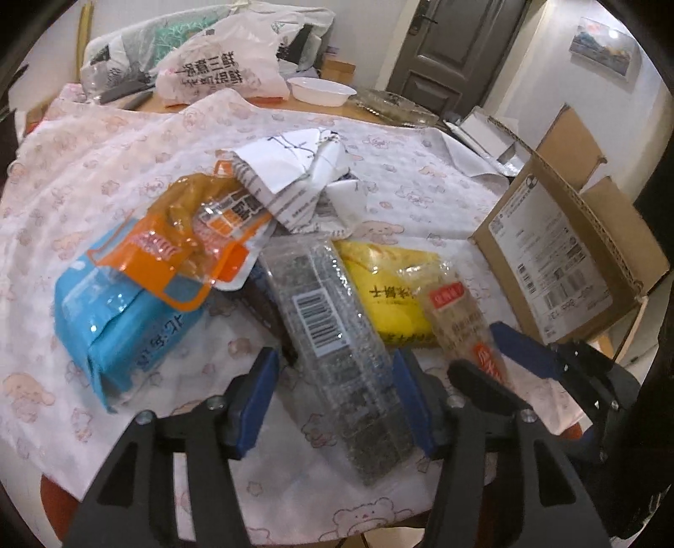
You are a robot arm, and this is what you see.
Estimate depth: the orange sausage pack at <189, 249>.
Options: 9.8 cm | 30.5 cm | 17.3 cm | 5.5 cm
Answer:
9.8 cm
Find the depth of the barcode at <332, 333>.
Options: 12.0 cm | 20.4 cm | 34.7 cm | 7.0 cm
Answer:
12.0 cm
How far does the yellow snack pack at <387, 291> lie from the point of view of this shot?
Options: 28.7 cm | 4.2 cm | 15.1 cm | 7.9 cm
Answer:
15.1 cm
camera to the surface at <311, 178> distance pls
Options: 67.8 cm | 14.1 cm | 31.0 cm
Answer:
14.1 cm
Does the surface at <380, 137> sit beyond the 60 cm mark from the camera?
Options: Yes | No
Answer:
No
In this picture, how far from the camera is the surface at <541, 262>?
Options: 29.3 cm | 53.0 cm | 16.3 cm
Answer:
16.3 cm
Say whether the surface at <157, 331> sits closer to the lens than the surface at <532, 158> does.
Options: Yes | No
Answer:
Yes
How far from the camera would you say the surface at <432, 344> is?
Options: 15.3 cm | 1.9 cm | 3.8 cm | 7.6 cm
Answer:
15.3 cm
